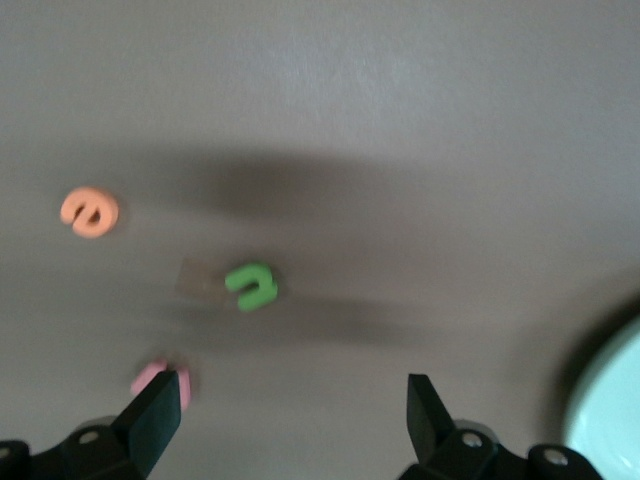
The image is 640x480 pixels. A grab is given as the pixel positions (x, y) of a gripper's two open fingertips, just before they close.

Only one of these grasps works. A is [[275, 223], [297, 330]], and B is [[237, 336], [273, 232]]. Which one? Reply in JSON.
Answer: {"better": "B", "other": "slips"}

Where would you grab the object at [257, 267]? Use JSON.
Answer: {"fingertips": [[217, 300], [289, 265]]}

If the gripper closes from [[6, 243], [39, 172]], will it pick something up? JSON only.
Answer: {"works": false, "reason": "misses"}

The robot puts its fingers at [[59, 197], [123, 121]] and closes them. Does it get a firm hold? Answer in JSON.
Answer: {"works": false, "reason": "slips"}

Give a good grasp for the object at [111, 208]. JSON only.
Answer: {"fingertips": [[73, 169], [113, 250]]}

